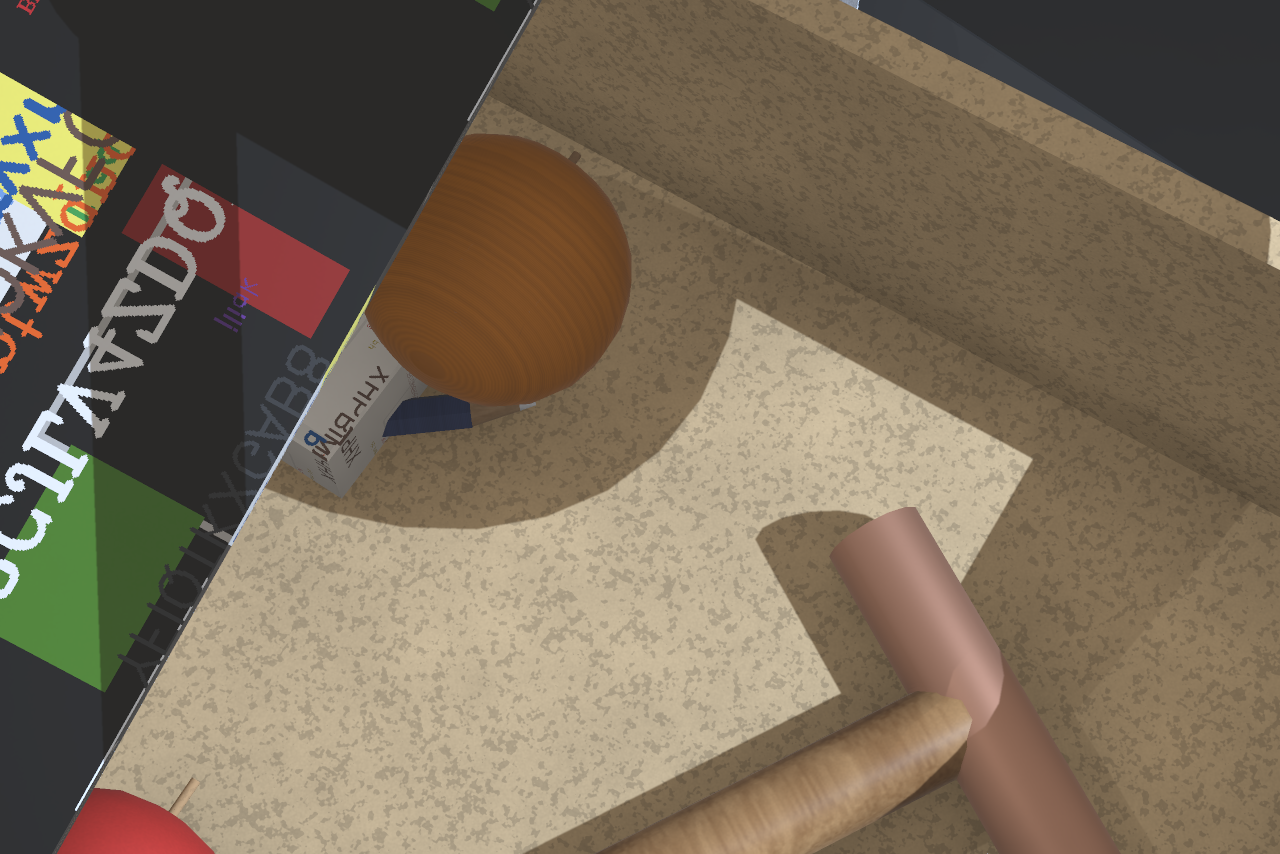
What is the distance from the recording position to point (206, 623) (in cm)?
59.1

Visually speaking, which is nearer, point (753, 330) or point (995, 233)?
point (995, 233)

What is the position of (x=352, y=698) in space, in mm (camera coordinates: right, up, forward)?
(-76, -72, 582)

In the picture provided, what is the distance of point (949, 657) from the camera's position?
21.96 inches

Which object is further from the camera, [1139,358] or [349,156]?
[1139,358]

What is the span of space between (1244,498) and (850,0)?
0.179 metres

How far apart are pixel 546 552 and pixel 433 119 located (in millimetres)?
165

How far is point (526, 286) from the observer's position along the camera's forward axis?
53.3 cm

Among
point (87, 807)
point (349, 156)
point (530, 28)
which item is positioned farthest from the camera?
point (530, 28)

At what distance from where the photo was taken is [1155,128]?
1664 millimetres

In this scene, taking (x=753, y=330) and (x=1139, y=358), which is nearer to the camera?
(x=1139, y=358)

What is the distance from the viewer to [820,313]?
2.047 feet

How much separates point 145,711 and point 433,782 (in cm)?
8.0

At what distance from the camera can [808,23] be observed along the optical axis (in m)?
0.524

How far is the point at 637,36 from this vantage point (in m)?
0.572

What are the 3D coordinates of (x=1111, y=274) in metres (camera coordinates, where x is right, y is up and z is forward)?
(0.116, 0.038, 0.541)

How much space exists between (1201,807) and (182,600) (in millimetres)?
275

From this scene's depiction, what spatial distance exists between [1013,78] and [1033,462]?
0.409 feet

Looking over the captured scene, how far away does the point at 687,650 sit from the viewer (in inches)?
23.09

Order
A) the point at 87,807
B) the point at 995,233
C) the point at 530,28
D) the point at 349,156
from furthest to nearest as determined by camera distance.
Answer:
the point at 530,28 → the point at 995,233 → the point at 87,807 → the point at 349,156

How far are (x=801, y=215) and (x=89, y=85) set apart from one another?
219mm

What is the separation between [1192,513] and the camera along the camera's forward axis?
1.969ft

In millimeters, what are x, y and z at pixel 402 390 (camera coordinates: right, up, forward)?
(-65, 10, 599)
